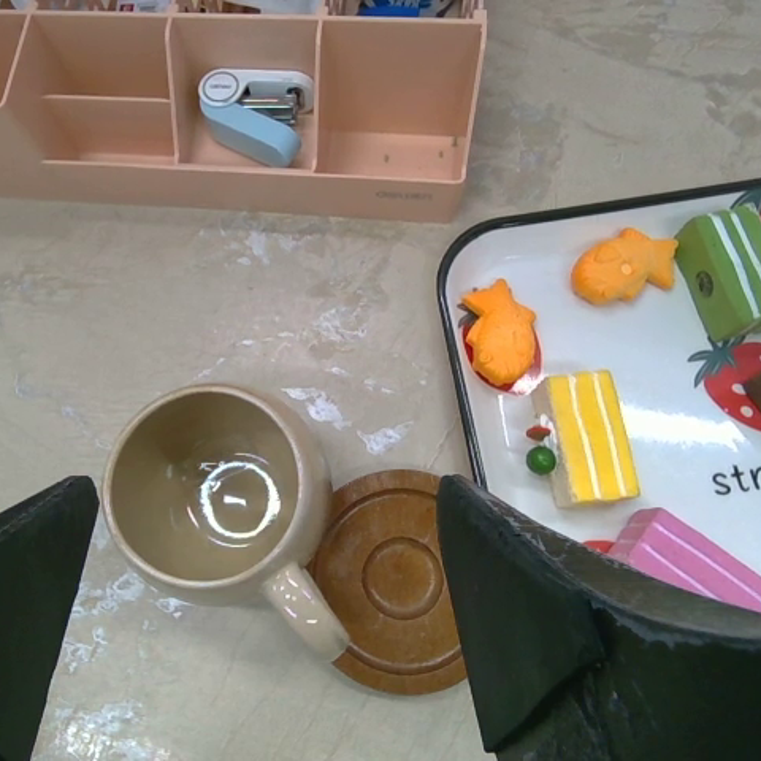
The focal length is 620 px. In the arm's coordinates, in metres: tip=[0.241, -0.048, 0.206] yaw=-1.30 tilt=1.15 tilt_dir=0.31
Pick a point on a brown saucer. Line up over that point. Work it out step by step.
Brown saucer: pixel (376, 566)
Going straight down, the gripper lands at: (301, 528)
Error right in the image ~ 0.032 m
Error up in the image ~ -0.013 m
Image right, in the arm's axes = (cos(yaw), sin(yaw)) = (cos(-1.30), sin(-1.30)) = (0.267, -0.964)
Image up, in the arm's axes = (-sin(yaw), cos(yaw)) = (0.964, 0.267)
Move = error right * image right + error up * image up = 0.032 * (0.267, -0.964) + (-0.013) * (0.964, 0.267) = (-0.004, -0.034) m
Goal = tip + move = (0.241, -0.048) + (-0.004, -0.034) = (0.237, -0.082) m
Distance to move = sqrt((-0.004)**2 + (-0.034)**2) = 0.034 m
Lined up to begin with (within 0.02 m)? 0.034 >= 0.02, so no
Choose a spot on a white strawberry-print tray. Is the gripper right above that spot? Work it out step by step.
White strawberry-print tray: pixel (714, 463)
Going straight down, the gripper lands at: (301, 528)
Error right in the image ~ 0.209 m
Error up in the image ~ 0.036 m
Image right, in the arm's axes = (cos(yaw), sin(yaw)) = (cos(-1.30), sin(-1.30)) = (0.267, -0.964)
Image up, in the arm's axes = (-sin(yaw), cos(yaw)) = (0.964, 0.267)
Move = error right * image right + error up * image up = 0.209 * (0.267, -0.964) + 0.036 * (0.964, 0.267) = (0.091, -0.192) m
Goal = tip + move = (0.241, -0.048) + (0.091, -0.192) = (0.332, -0.240) m
Distance to move = sqrt(0.091**2 + (-0.192)**2) = 0.212 m
Lined up (within 0.02 m)? 0.212 >= 0.02, so no
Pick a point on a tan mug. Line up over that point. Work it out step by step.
Tan mug: pixel (217, 490)
Going straight down, the gripper lands at: (301, 528)
Error right in the image ~ -0.050 m
Error up in the image ~ 0.026 m
Image right, in the arm's axes = (cos(yaw), sin(yaw)) = (cos(-1.30), sin(-1.30)) = (0.267, -0.964)
Image up, in the arm's axes = (-sin(yaw), cos(yaw)) = (0.964, 0.267)
Move = error right * image right + error up * image up = -0.050 * (0.267, -0.964) + 0.026 * (0.964, 0.267) = (0.012, 0.055) m
Goal = tip + move = (0.241, -0.048) + (0.012, 0.055) = (0.253, 0.007) m
Distance to move = sqrt(0.012**2 + 0.055**2) = 0.056 m
Lined up to begin with (within 0.02 m)? 0.056 >= 0.02, so no
